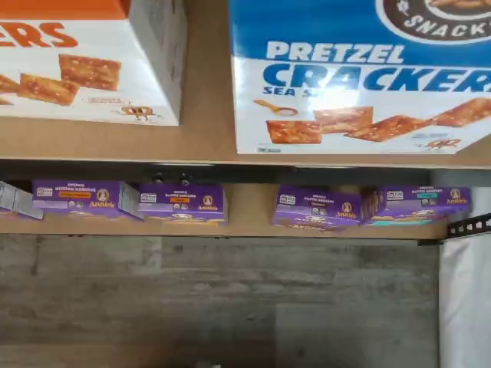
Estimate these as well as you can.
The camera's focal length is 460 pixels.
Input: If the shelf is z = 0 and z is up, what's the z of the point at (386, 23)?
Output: approx. 15.8cm
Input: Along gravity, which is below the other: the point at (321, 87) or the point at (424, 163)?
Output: the point at (424, 163)
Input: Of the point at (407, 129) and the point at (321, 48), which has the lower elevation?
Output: the point at (407, 129)
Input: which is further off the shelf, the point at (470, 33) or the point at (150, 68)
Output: the point at (470, 33)
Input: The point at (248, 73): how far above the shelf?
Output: approx. 12.3cm
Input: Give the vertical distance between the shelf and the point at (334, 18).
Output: approx. 16.2cm
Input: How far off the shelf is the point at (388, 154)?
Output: approx. 0.0cm
